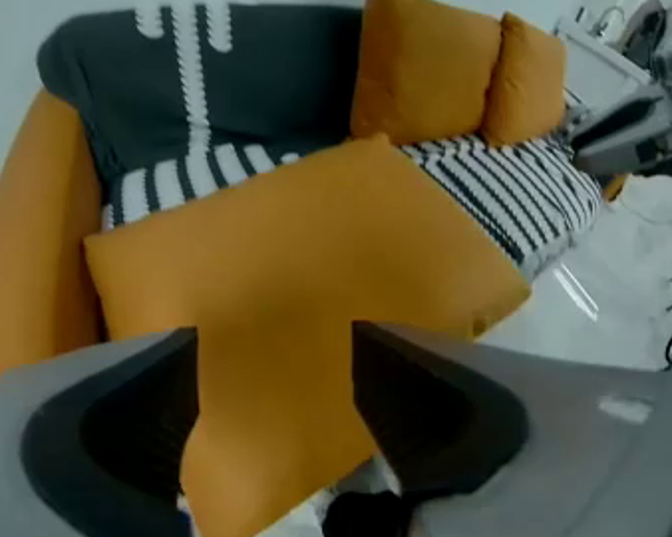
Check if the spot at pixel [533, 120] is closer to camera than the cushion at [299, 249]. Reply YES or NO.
NO
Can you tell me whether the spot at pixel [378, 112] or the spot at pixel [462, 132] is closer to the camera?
the spot at pixel [378, 112]
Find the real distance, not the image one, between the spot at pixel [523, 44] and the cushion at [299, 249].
795 millimeters
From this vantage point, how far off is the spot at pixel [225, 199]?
363 millimeters
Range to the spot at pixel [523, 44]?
600 millimeters
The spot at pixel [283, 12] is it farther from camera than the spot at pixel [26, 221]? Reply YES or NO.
YES
